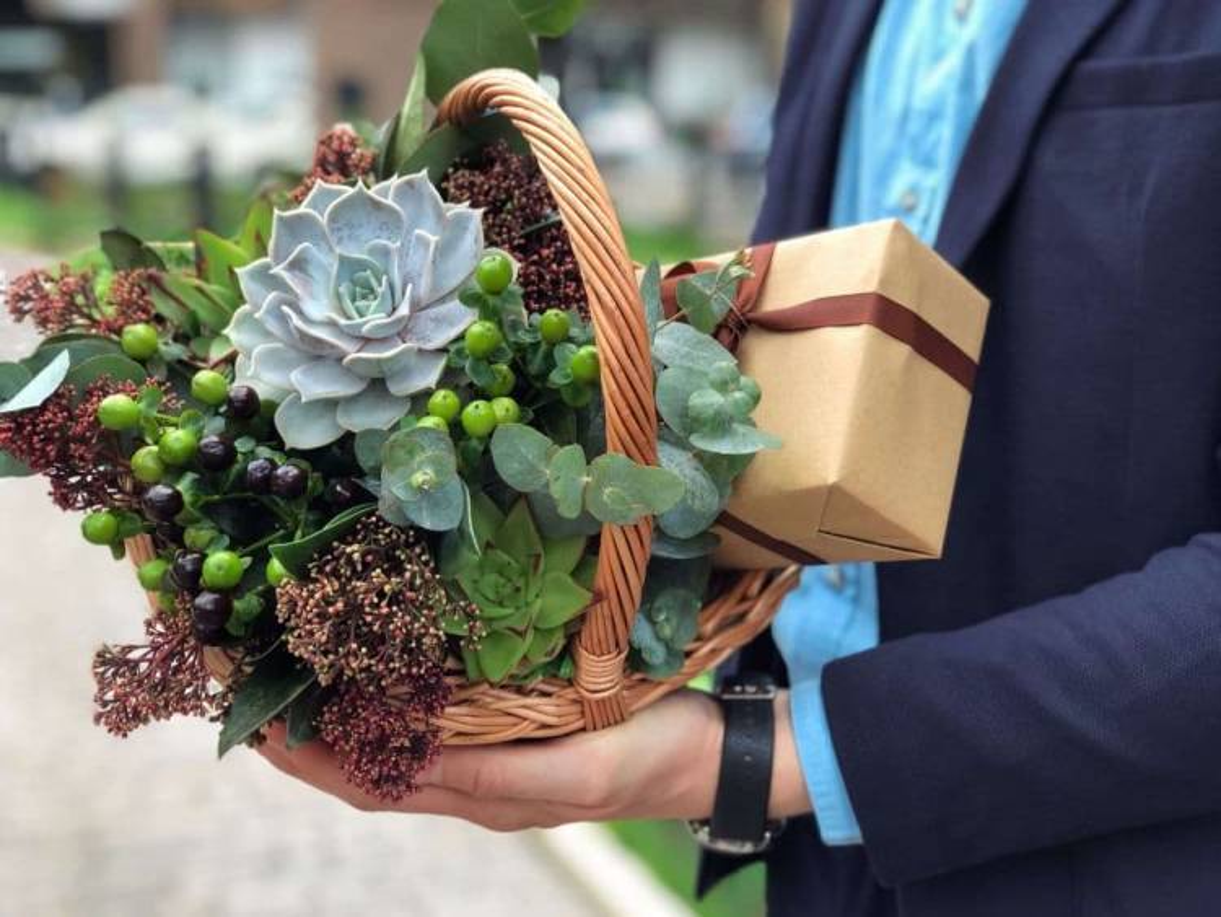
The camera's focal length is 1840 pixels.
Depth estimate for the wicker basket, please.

About 66.2 centimetres

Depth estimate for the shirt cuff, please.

About 76.7 centimetres

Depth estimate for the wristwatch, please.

About 76.5 centimetres

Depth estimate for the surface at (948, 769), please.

About 73.5 centimetres

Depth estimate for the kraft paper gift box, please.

About 68.9 centimetres

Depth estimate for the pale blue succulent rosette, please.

About 68.0 centimetres

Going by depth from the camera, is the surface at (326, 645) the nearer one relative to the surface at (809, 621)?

Yes

